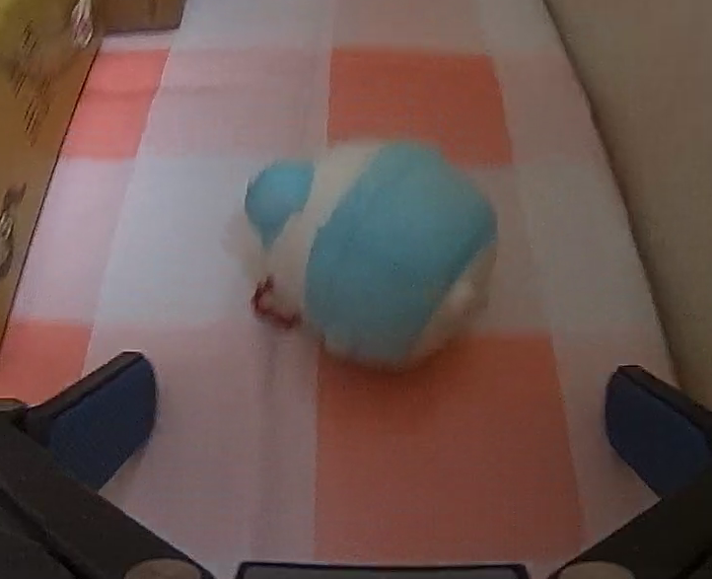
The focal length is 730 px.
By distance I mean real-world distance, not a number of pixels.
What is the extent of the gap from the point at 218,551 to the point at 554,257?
111 mm

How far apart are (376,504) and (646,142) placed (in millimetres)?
126

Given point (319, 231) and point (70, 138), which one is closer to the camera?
point (319, 231)

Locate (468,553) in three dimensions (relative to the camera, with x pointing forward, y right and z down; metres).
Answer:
(0.139, 0.022, 0.053)

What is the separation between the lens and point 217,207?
0.193 metres

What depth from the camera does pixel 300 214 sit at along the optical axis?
0.143m

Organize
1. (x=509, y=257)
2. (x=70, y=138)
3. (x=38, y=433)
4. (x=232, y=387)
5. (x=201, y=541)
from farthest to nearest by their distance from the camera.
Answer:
(x=70, y=138), (x=509, y=257), (x=232, y=387), (x=201, y=541), (x=38, y=433)

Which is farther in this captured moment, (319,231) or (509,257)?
(509,257)

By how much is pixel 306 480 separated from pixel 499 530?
40 millimetres

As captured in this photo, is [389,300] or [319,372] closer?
[389,300]

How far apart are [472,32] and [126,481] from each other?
0.625ft

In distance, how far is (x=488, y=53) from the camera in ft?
0.793

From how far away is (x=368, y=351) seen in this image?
15.0cm

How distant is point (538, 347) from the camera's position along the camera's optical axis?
170 mm

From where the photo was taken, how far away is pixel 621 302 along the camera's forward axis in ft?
0.587

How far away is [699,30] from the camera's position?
16.1 centimetres

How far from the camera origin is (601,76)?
0.224m

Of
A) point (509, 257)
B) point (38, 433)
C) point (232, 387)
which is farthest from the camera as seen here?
point (509, 257)

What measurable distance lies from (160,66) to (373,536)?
16.7 centimetres

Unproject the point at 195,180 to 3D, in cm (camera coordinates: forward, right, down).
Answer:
(19.9, -4.4, -2.9)

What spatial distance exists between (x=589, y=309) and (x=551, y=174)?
4.9 centimetres

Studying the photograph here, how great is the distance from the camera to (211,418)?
0.512 ft

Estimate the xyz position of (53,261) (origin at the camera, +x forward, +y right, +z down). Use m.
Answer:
(0.180, -0.079, -0.006)
